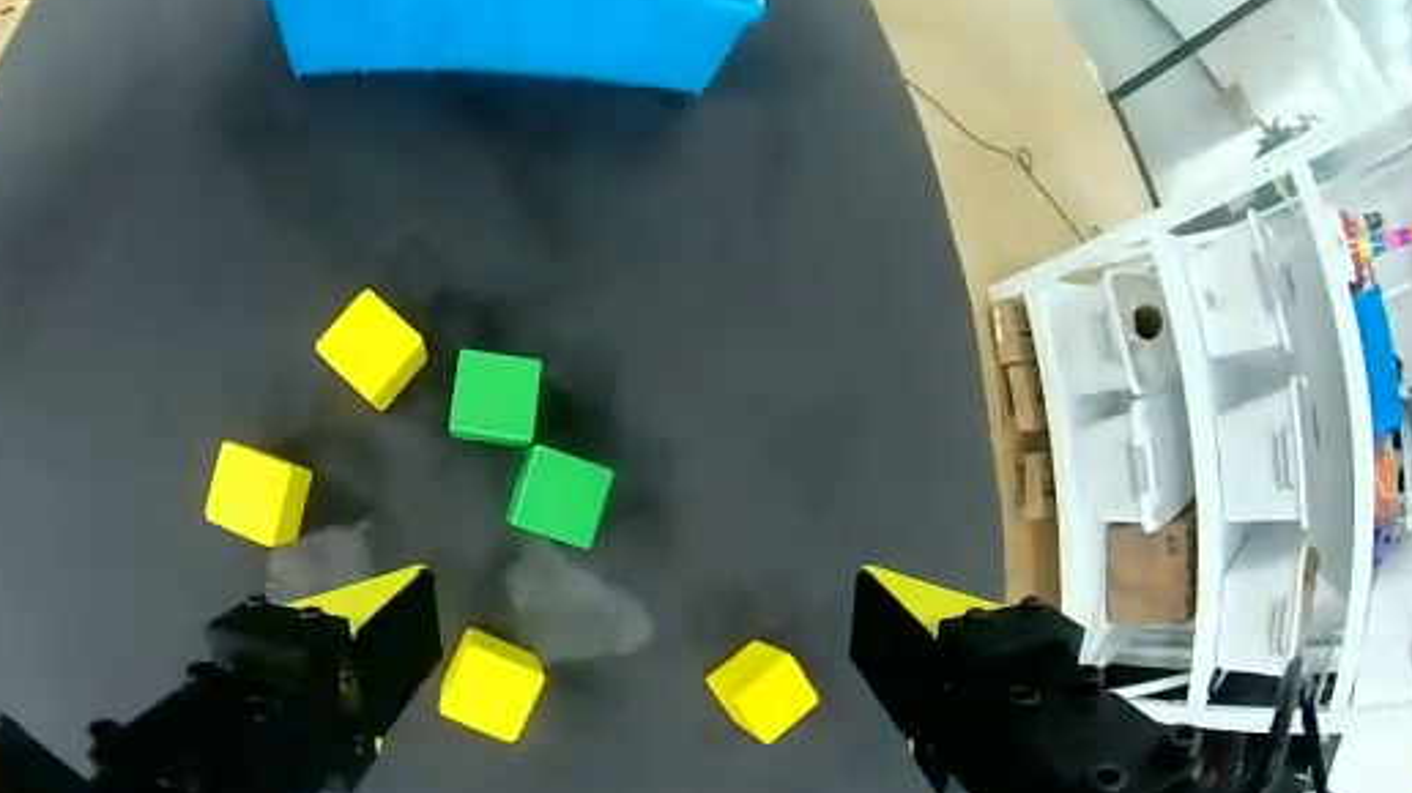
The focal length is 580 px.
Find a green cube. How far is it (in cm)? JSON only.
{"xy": [559, 490], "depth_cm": 19.6}
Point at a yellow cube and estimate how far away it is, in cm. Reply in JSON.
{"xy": [370, 345], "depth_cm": 18.4}
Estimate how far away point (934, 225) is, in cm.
31.7
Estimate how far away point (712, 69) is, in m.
0.267
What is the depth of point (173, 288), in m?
0.184
